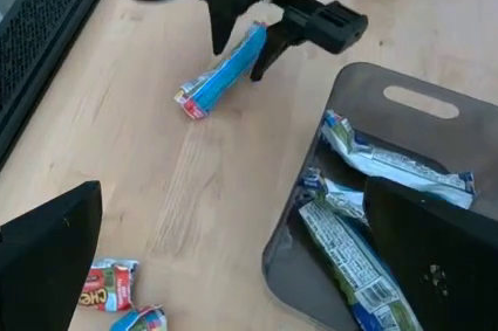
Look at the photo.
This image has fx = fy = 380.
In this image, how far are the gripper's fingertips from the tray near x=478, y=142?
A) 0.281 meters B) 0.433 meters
A
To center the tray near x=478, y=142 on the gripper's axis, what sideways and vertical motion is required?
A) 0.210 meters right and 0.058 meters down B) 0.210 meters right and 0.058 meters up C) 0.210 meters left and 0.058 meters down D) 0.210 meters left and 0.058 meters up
A
